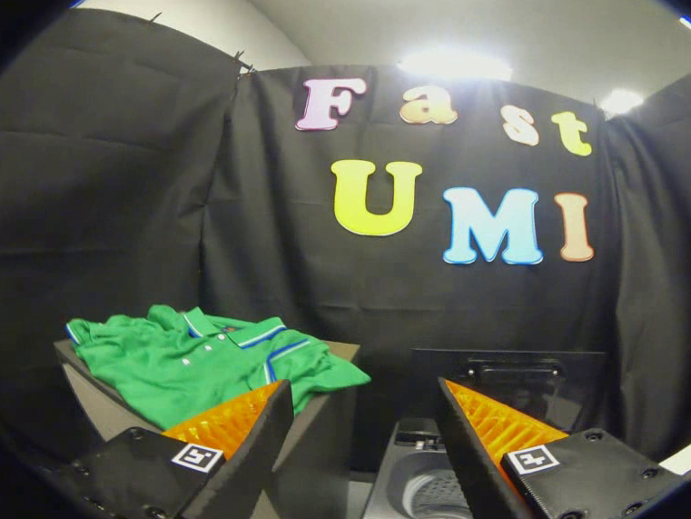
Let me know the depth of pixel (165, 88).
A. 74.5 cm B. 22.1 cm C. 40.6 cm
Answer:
A
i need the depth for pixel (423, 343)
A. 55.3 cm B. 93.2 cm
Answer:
B
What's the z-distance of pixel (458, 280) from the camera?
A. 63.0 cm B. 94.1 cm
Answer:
B
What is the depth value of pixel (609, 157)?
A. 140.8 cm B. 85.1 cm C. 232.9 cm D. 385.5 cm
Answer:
B
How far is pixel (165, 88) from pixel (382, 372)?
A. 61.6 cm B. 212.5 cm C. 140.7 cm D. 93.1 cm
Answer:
C
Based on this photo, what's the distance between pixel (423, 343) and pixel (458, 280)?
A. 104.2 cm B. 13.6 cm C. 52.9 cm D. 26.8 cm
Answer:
D
